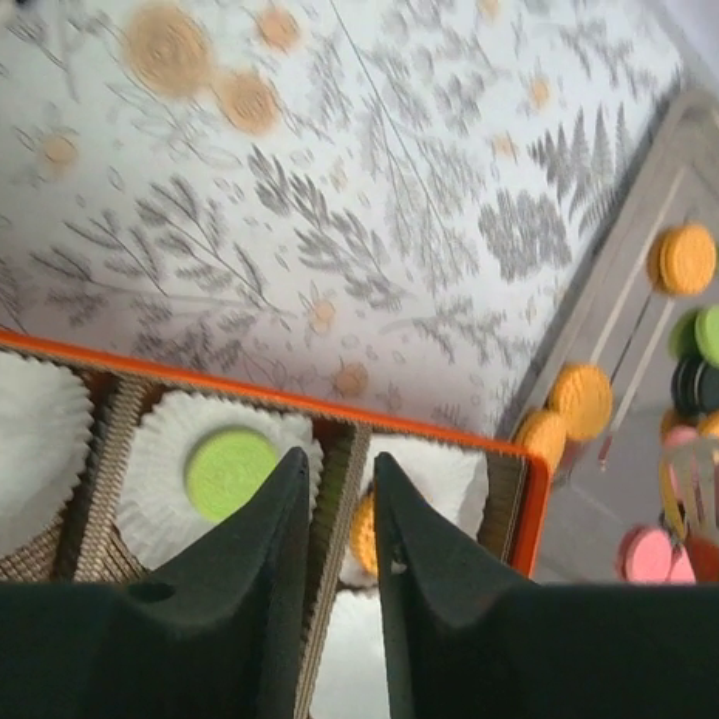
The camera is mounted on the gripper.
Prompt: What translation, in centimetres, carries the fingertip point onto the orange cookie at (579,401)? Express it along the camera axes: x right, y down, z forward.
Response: (14.3, -0.5, 26.3)

